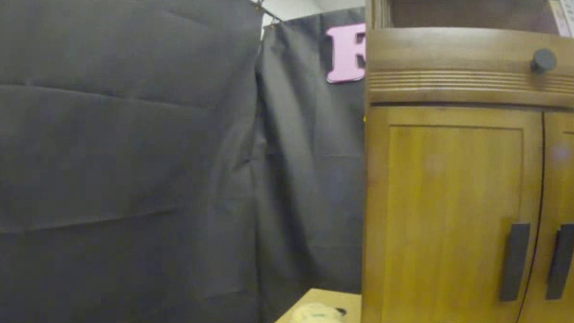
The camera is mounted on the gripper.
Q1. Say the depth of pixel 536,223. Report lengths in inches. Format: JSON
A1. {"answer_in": 13.0}

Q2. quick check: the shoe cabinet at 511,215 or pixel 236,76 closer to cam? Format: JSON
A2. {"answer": "shoe cabinet at 511,215"}

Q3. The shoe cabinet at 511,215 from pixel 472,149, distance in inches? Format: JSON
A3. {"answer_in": 5.1}

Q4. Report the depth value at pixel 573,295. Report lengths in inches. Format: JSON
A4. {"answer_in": 10.8}

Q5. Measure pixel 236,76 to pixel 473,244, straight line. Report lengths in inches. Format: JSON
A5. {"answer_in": 50.0}

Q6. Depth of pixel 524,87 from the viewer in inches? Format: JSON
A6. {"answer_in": 13.2}

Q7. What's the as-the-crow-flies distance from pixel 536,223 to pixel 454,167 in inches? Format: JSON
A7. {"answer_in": 6.6}

